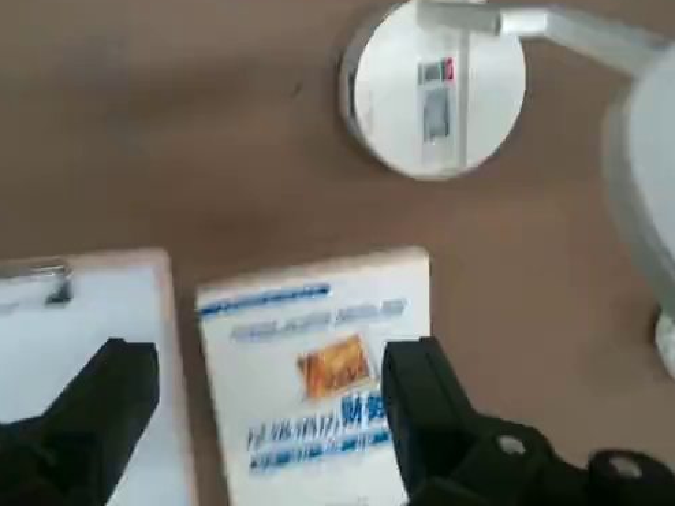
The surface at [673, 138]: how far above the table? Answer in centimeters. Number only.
24.8

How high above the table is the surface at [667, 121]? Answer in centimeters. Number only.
24.5

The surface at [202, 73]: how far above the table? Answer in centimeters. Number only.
0.0

